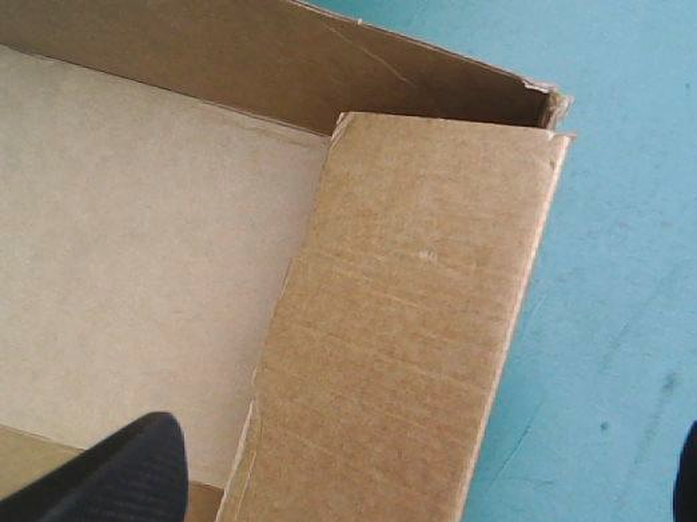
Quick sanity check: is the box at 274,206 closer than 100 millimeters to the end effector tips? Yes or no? No
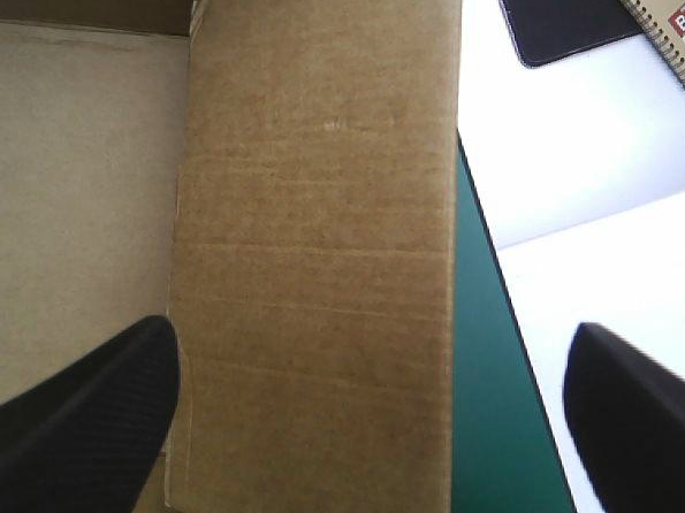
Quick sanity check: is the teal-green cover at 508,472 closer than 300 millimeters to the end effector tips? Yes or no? Yes
